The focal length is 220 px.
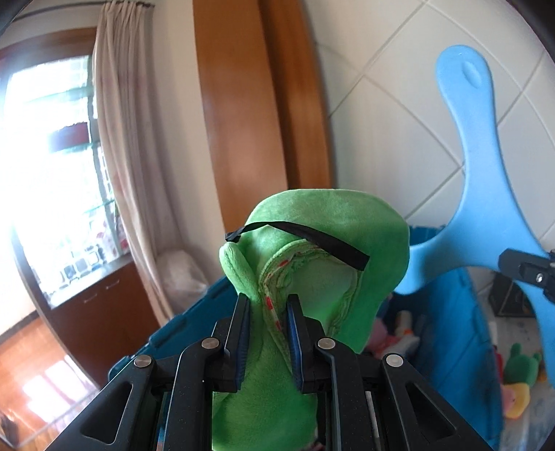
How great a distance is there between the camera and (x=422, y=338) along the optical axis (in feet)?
1.219

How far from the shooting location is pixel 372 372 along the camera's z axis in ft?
0.201

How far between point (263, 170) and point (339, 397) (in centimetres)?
60.9

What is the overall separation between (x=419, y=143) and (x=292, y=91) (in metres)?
0.388

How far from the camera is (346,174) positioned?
0.658m

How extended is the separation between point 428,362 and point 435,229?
293 mm

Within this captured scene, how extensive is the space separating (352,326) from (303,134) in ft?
1.801

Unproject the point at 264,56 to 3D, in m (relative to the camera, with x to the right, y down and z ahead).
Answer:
(-0.034, -0.471, 0.493)

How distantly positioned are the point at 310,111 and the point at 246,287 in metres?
0.565

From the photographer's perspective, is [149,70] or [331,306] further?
[149,70]

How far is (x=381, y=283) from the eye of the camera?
0.430 feet

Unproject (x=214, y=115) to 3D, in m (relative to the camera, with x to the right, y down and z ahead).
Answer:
(-0.194, -0.346, 0.623)

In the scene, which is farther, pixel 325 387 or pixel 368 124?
pixel 368 124

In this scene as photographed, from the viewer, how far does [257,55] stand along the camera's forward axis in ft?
1.636

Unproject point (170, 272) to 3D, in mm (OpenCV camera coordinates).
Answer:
(-491, 211, 928)

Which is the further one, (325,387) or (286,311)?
(286,311)

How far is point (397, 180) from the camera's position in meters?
0.590

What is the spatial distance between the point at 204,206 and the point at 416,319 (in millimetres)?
906

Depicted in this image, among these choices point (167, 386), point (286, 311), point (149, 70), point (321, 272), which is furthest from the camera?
point (149, 70)

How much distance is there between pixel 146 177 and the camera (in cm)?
93.4

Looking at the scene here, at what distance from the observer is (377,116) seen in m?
0.552

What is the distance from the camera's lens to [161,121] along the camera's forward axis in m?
0.925

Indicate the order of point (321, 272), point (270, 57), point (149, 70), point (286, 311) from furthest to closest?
point (149, 70), point (270, 57), point (321, 272), point (286, 311)
